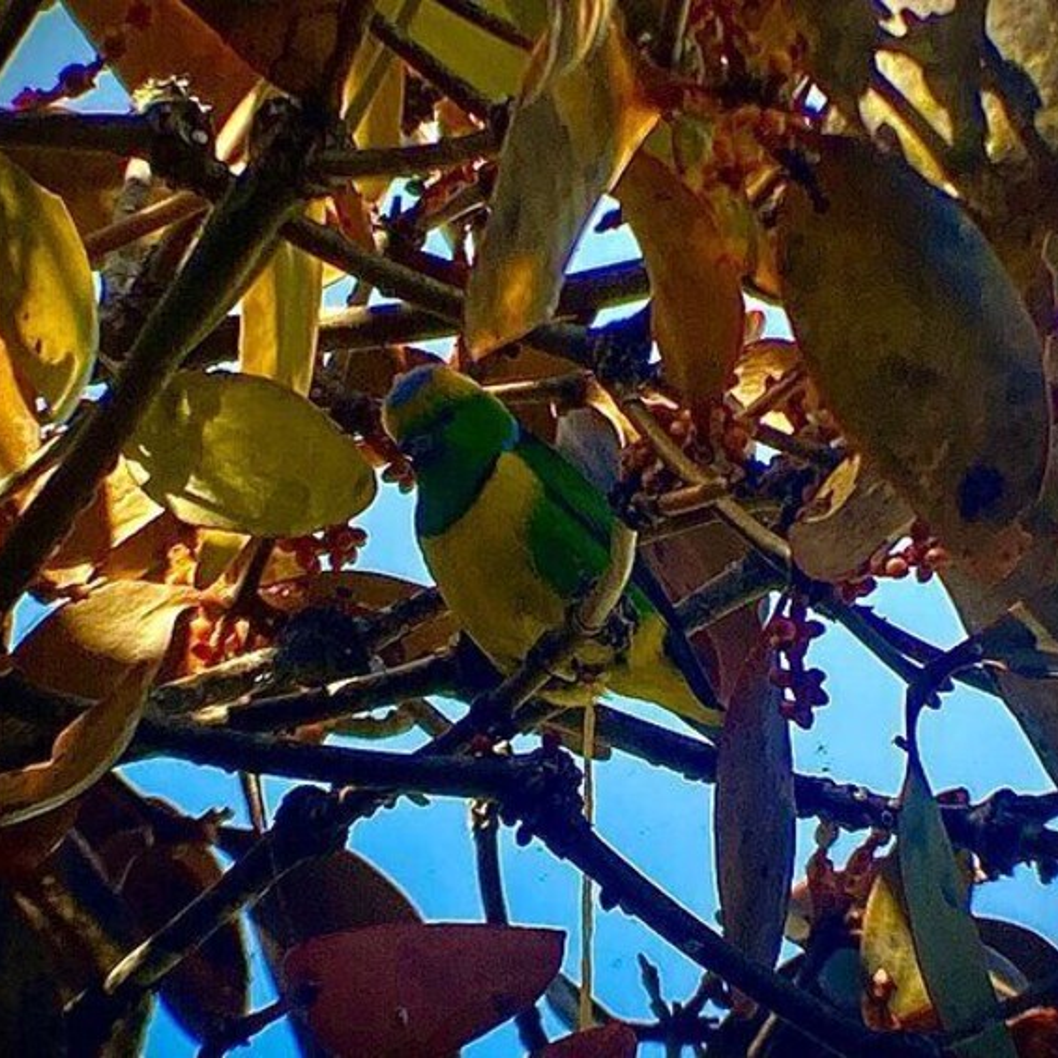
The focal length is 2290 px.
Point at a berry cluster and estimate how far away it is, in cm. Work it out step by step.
Pixel: (796, 661)
Endpoints: (789, 596), (804, 727)
Size in the image = √((804 − 789)² + (727 − 596)²) = 132 px
True size ≈ 2.8 cm
Depth = focal length × true size / size in the image = 2290 × 2.8 / 132 = 48.6 cm
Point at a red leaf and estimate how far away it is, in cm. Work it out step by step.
Pixel: (418, 984)
Endpoints: (291, 995), (560, 961)
Size in the image = √((560 − 291)² + (995 − 961)²) = 271 px
True size ≈ 5.6 cm
Depth = focal length × true size / size in the image = 2290 × 5.6 / 271 = 47.3 cm
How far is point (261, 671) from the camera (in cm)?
52.7
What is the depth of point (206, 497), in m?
0.473
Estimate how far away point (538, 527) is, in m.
0.658
